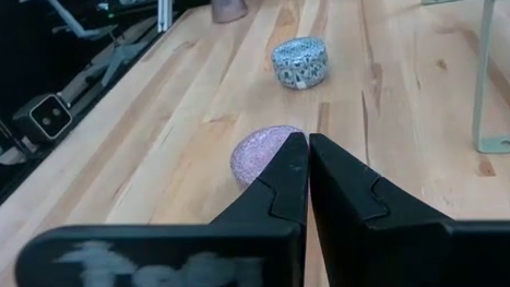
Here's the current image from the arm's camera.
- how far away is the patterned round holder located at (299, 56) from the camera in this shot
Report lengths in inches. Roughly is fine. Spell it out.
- Fifteen inches.
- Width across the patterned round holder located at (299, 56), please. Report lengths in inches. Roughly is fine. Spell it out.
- Two inches.
